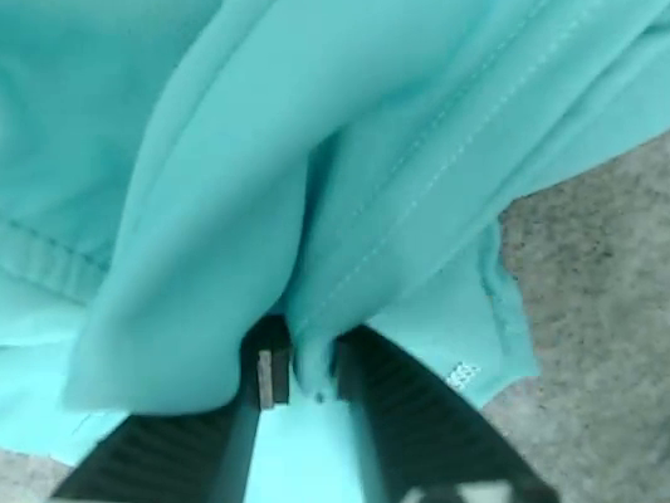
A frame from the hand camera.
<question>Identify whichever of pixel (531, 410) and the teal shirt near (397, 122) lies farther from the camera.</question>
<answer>pixel (531, 410)</answer>
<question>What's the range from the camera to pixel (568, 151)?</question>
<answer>approximately 11.9 cm</answer>
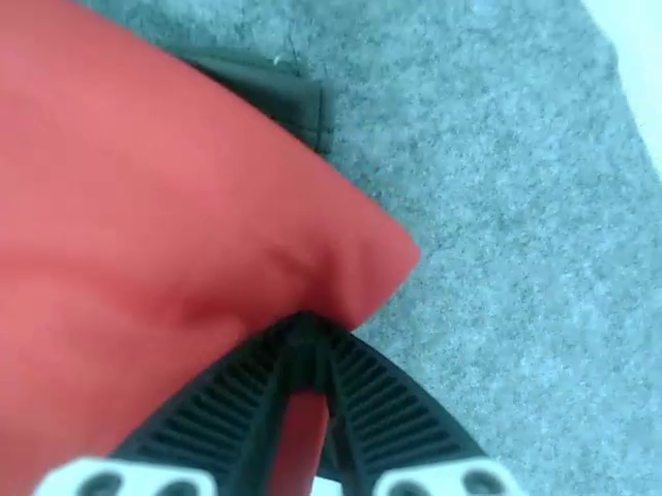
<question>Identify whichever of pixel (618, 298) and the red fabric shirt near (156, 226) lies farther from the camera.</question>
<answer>pixel (618, 298)</answer>
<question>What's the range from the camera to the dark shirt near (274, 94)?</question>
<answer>approximately 14.1 cm</answer>
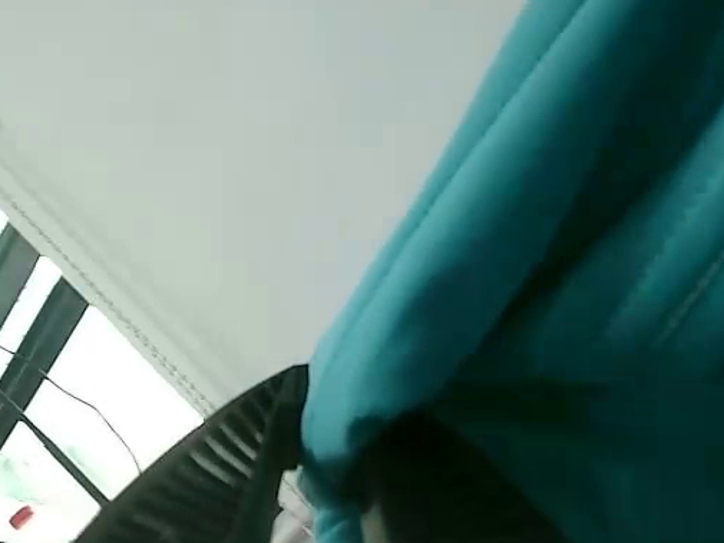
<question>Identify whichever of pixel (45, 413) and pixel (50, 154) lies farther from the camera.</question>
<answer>pixel (45, 413)</answer>
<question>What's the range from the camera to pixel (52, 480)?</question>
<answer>approximately 126.2 cm</answer>
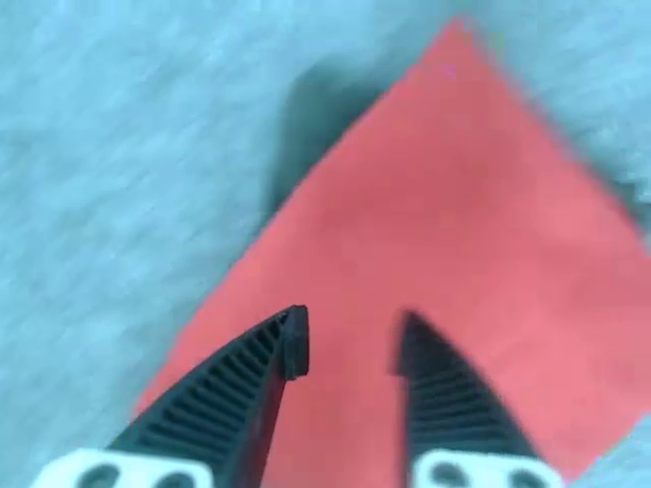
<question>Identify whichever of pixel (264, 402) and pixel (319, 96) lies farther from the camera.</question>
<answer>pixel (319, 96)</answer>
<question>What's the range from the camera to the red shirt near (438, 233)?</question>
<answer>approximately 19.0 cm</answer>
